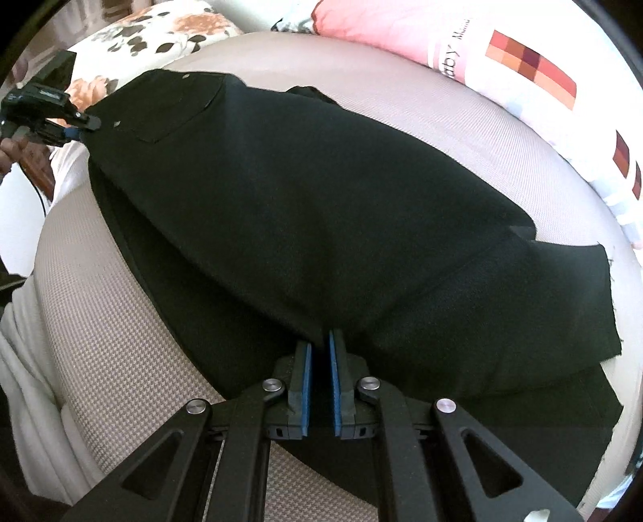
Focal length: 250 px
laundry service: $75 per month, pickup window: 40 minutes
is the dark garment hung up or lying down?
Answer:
it's lying down, loosely doubled over with some wrinkles.
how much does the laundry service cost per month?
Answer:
it costs $75 per month.
What's the z-distance of the surface at (245, 329) from the camera (m)?
Answer:
0.117 meters
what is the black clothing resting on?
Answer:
it's resting on a beige textured cushioned surface.
The surface at (211, 266): less than 0.07 meters from camera?
Answer:
no
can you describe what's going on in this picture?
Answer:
a black piece of clothing is lying across a beige textured cushioned surface, with a black gripper reaching in from the bottom. another black gripper is at the upper left near some fingers. there's floral fabric at the top left and white and pink printed fabric at the top right.
Where along the depth axis is the beige woven cushion at pixel (120, 321), counting from the camera (m)?
Answer:
0.130 meters
